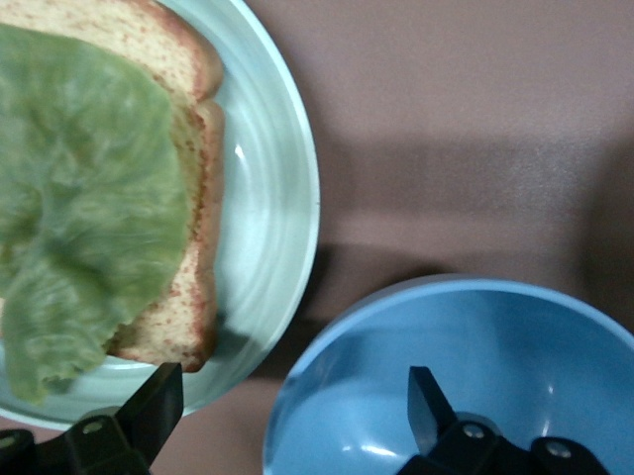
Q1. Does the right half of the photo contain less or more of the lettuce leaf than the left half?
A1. Less.

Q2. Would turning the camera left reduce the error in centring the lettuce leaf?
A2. Yes.

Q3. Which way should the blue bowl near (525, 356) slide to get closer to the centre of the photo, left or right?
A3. Left.

